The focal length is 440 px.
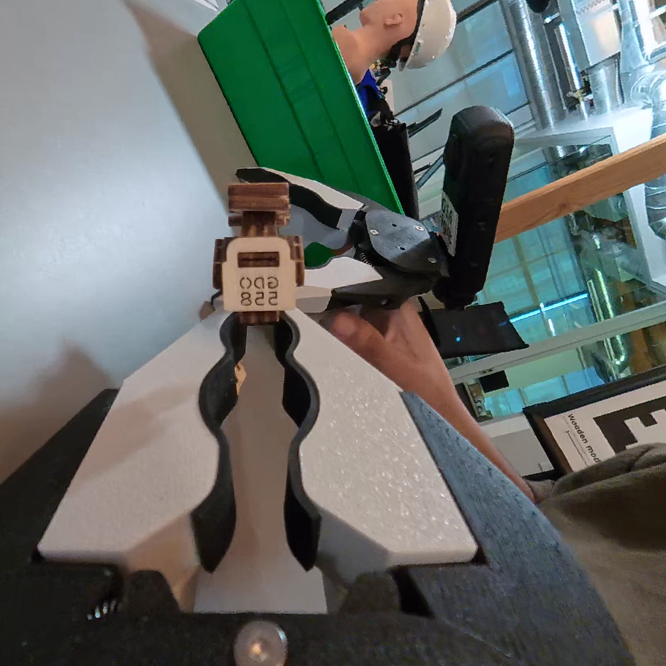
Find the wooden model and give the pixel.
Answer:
[258,260]

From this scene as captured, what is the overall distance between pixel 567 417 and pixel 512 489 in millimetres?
837

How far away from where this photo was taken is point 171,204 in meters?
0.227

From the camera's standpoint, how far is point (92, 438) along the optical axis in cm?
7.6

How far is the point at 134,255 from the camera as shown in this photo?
179 millimetres

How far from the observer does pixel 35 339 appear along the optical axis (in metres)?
0.117

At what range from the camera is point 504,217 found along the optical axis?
2801 millimetres

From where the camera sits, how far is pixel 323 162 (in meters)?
0.404

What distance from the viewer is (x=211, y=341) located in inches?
4.21

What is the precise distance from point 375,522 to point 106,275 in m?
0.138

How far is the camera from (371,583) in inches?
2.38

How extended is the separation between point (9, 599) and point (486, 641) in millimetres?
61

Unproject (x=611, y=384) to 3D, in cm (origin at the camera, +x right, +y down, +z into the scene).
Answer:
(45.5, 9.1, 82.8)

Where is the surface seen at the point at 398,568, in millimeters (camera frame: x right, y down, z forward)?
(8, 34, 64)
